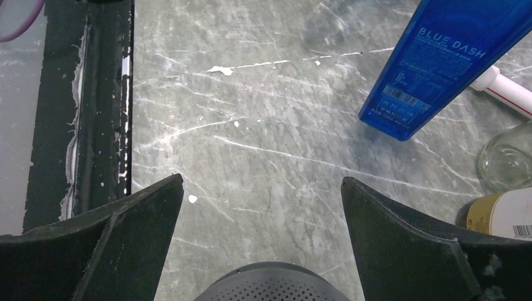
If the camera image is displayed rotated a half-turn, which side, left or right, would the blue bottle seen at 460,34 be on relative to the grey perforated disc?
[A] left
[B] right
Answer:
[A] left
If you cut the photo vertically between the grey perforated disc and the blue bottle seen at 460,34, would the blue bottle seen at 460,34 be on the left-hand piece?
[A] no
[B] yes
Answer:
[A] no
